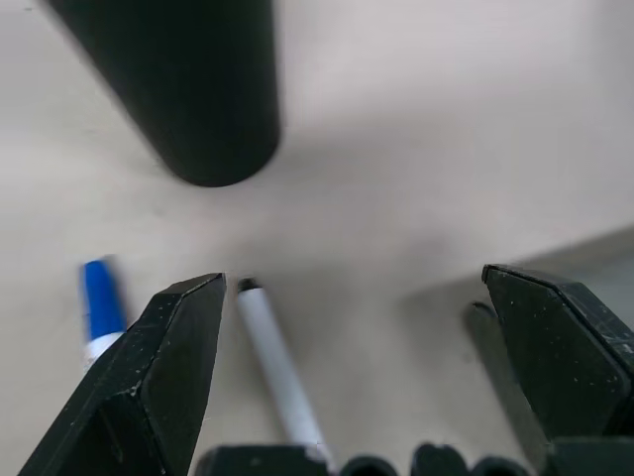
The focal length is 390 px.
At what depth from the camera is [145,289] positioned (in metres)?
0.156

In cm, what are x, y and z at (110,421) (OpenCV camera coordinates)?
(-3.1, 2.7, 5.8)

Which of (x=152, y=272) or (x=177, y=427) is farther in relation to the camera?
(x=152, y=272)

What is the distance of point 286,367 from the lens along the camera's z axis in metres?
0.142

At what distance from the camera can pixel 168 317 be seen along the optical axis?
0.071 meters

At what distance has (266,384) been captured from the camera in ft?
0.474

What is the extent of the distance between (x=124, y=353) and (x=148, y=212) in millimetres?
120

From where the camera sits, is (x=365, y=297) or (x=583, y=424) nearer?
(x=583, y=424)

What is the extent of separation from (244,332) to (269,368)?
0.018 m

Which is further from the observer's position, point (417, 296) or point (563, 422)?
point (417, 296)

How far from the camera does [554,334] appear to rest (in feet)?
0.242

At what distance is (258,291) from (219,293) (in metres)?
0.055

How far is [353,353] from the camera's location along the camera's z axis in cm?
14.5

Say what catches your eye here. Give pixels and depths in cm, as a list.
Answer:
- black cap (248, 285): 15.7 cm

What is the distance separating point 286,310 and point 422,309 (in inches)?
2.08

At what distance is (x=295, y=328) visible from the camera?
14.9cm

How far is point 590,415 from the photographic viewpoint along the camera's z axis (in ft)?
0.210

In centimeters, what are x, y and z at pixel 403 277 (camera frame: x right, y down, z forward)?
(3.5, 1.5, 15.8)
